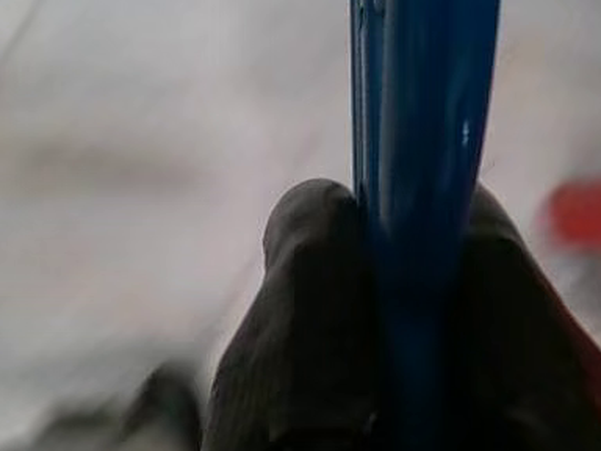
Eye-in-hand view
What's the z-distance of point (132, 193) from the camera? Reply in plain English.

About 0.598 metres from the camera.

what depth is point (305, 39) at
Reply in plain English.

Roughly 0.628 metres from the viewpoint.

How far is point (55, 381) from me, looking through this camera? Reply in plain English.

Somewhere near 0.574 metres.

Is point (359, 285) less than 0.04 metres from the camera? Yes or no?

No

